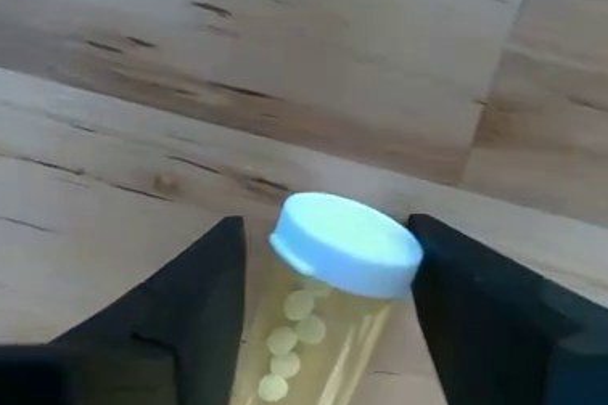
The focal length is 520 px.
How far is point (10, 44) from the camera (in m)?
0.098
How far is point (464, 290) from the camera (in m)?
0.080
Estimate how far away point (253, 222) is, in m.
0.107
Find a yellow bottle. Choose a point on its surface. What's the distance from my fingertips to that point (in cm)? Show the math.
Where the fingertips would meet: at (336, 235), depth: about 10.9 cm
Yellow bottle: at (341, 269), depth: about 8.7 cm
Ahead = object depth - fingertip depth = 8.7 - 10.9 = -2.2 cm
Right of the fingertips: about -0.1 cm
Down from the fingertips: about 0.2 cm
Distance = sqrt(ahead^2 + right^2 + down^2) = sqrt((-2.2)^2 + (-0.1)^2 + 0.2^2) = 2.2 cm
